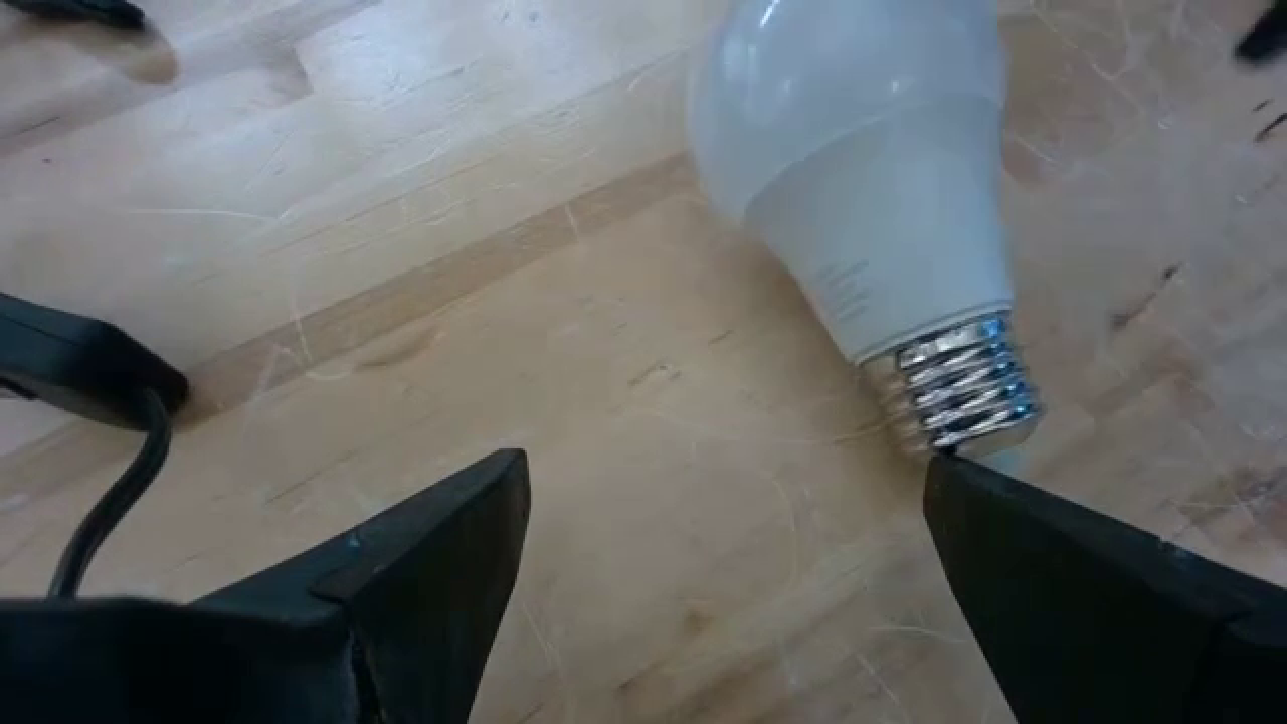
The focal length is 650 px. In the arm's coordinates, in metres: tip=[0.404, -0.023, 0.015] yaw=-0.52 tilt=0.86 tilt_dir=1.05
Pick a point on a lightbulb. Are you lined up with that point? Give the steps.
Lightbulb: at (865, 161)
Where the gripper would land if lowered vertically: (703, 509)
Offset right in the picture: about 0.027 m
Offset up in the picture: about 0.048 m
Picture right, in the arm's axes = (cos(yaw), sin(yaw)) = (cos(-0.52), sin(-0.52)) = (0.868, -0.497)
Picture up, in the arm's axes = (-sin(yaw), cos(yaw)) = (0.497, 0.868)
Move = offset right * picture right + offset up * picture up = 0.027 * (0.868, -0.497) + 0.048 * (0.497, 0.868) = (0.047, 0.028) m
Target = tip + move = (0.404, -0.023) + (0.047, 0.028) = (0.451, 0.005) m
Distance to move = sqrt(0.047^2 + 0.028^2) = 0.055 m
Lined up (within 0.02 m)? 0.055 >= 0.02, so no
